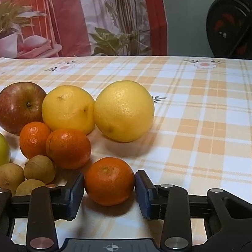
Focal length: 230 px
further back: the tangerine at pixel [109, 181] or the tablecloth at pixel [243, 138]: the tablecloth
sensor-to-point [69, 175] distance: 19.3 cm
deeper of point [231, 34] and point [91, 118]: point [231, 34]
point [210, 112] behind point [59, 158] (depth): 6.3 cm
